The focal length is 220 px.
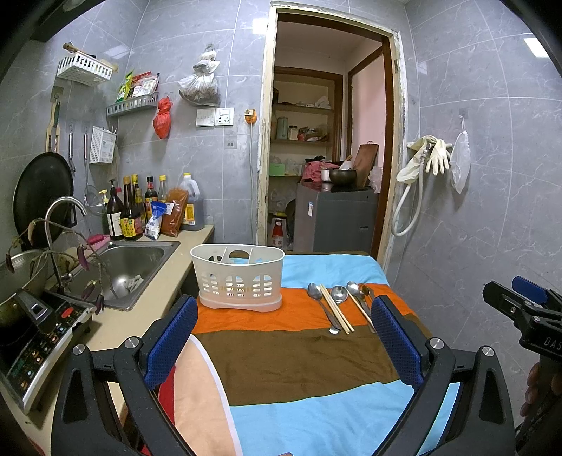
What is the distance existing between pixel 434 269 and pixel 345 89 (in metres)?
1.951

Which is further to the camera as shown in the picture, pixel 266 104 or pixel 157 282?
pixel 266 104

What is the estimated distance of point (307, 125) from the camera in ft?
6.904

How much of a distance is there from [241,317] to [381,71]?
1817 mm

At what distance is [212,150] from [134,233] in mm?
490

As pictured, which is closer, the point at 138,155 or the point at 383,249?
the point at 138,155

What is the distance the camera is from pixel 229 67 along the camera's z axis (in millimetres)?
734

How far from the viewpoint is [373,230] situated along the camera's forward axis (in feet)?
4.985

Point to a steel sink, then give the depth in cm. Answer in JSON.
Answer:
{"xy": [130, 266], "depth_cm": 71.2}

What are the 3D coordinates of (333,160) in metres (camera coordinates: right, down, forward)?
(0.540, -0.799, 2.106)

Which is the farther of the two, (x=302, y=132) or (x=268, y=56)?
(x=302, y=132)

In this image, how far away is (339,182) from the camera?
1521 millimetres

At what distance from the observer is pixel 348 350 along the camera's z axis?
1.081 ft

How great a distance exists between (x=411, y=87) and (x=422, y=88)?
0.219 ft

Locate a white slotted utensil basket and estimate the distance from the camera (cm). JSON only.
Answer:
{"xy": [239, 276], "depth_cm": 39.2}

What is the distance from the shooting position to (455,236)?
73.2 cm

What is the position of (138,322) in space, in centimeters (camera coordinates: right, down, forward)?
(-29.8, 17.8, 34.7)

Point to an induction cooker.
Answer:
[31,337]

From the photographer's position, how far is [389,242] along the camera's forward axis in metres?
1.121

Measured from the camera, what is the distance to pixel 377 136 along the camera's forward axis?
4.641ft
